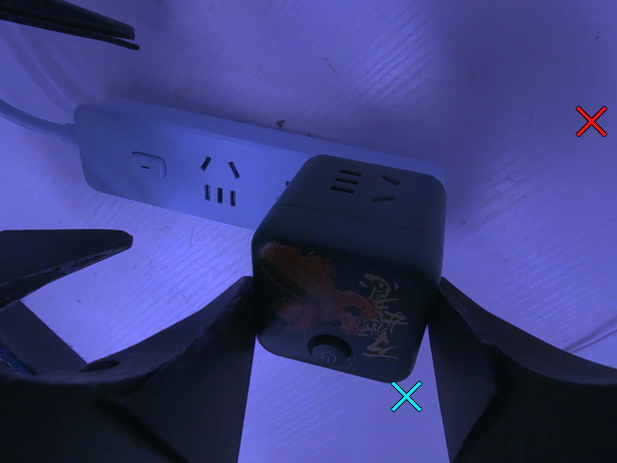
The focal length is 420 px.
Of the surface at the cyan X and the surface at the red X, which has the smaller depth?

surface at the red X

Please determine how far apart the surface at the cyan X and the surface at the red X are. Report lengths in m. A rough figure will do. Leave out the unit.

0.18

